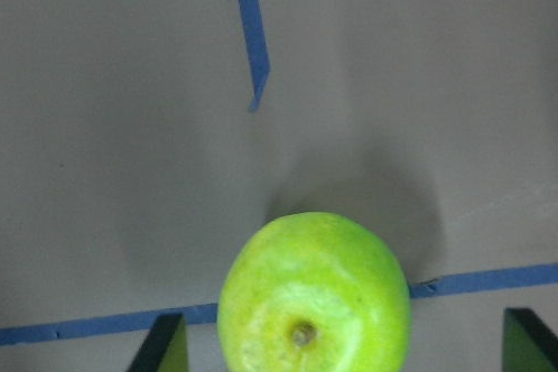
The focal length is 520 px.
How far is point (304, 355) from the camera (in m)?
0.195
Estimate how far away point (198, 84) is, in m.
0.257
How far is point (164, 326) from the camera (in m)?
0.136
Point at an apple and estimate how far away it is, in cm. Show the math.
Pixel: (314, 305)
Opposite edges: (219, 307), (409, 307)
Size in pixels = 409 - 219 = 190 px
Physical size ≈ 7.6 cm
Distance from the camera = focal length · physical size / size in pixels = 520 · 7.6 / 190 = 20.8 cm
